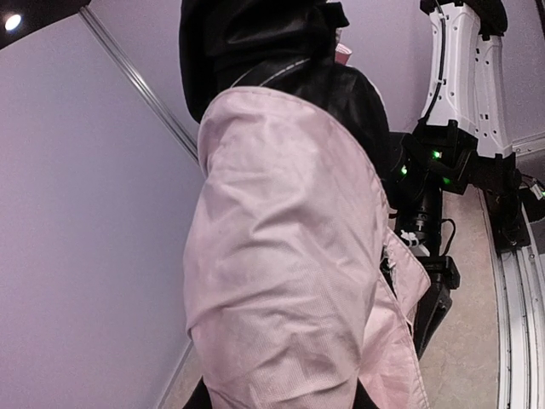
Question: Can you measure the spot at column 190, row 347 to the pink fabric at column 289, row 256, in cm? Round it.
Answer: Around 81cm

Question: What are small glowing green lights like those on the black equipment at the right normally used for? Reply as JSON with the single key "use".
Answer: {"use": "showing that equipment is powered on or active"}

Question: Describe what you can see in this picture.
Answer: A wrinkled pink cloth fills the middle of the view with shiny black material above it, while black and white equipment with green lights stands to the right beside pale purple walls.

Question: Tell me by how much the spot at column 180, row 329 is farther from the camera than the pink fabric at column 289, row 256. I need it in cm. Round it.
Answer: Around 70cm

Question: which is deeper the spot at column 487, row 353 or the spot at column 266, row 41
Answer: The spot at column 487, row 353

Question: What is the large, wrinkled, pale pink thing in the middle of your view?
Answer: It is a piece of fabric.

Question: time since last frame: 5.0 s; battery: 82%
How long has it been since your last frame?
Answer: 5.0 s

